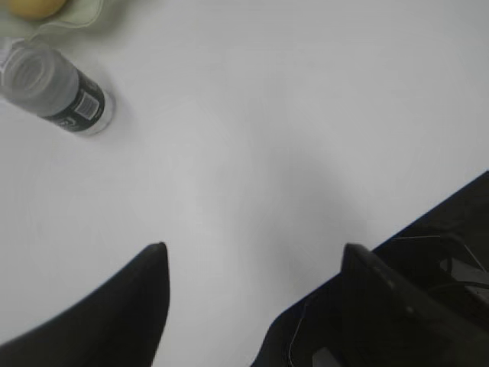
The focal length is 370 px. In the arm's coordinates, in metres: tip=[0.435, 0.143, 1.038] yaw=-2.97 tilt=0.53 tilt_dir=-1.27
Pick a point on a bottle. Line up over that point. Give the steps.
Bottle: pixel (41, 82)
Spot straight below the gripper: (265, 246)
Gap right in the picture ~ -0.179 m
Gap up in the picture ~ 0.133 m
Picture right, in the arm's axes = (cos(yaw), sin(yaw)) = (cos(-2.97), sin(-2.97)) = (-0.985, -0.171)
Picture up, in the arm's axes = (-sin(yaw), cos(yaw)) = (0.171, -0.985)
Move = gap right * picture right + gap up * picture up = -0.179 * (-0.985, -0.171) + 0.133 * (0.171, -0.985) = (0.199, -0.100) m
Target = tip + move = (0.435, 0.143) + (0.199, -0.100) = (0.634, 0.043) m
Length of the move = sqrt(0.199**2 + (-0.100)**2) = 0.223 m
Lined up before the move (within 0.02 m)? 0.223 >= 0.02, so no
